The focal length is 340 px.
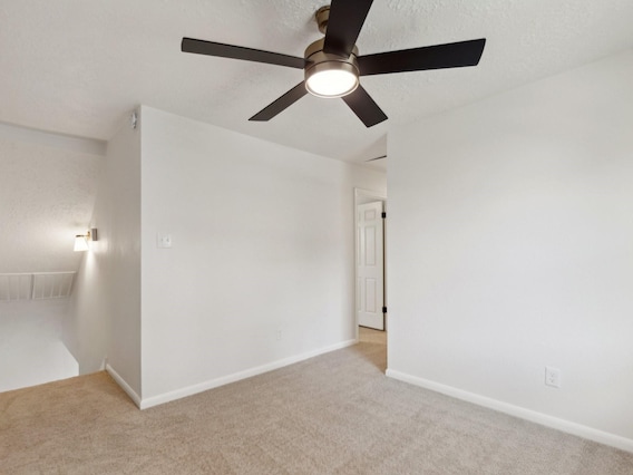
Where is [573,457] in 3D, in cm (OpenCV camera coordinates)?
(146, 125, 198)

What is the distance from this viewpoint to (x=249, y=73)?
2.16 metres

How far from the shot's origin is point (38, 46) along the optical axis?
1.84 meters

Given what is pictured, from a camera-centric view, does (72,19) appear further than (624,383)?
No

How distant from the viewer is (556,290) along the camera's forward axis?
7.50 ft

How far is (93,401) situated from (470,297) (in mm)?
3072

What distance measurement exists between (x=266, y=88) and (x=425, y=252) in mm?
1826

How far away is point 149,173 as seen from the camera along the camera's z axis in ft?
8.73

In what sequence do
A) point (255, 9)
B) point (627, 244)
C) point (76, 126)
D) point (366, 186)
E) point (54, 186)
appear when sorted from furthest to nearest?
point (366, 186) > point (54, 186) > point (76, 126) > point (627, 244) > point (255, 9)

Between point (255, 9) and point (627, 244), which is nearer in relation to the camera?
point (255, 9)

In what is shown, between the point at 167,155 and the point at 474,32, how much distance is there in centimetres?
226

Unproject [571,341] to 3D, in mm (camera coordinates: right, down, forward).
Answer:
(1628, 666, 2226)

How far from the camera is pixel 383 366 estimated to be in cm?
349

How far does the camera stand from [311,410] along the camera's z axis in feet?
8.34

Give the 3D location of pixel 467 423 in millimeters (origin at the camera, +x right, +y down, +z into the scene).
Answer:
(1028, 1265, 2361)

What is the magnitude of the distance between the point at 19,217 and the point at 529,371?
198 inches

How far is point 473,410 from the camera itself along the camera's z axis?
2.53 meters

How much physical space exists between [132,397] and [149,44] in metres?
2.54

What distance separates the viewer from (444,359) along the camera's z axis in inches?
112

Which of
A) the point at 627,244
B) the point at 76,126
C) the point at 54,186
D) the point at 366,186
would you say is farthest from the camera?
the point at 366,186

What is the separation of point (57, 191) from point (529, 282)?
4465 mm

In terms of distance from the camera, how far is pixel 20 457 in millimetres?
1975

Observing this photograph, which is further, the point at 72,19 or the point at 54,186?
the point at 54,186
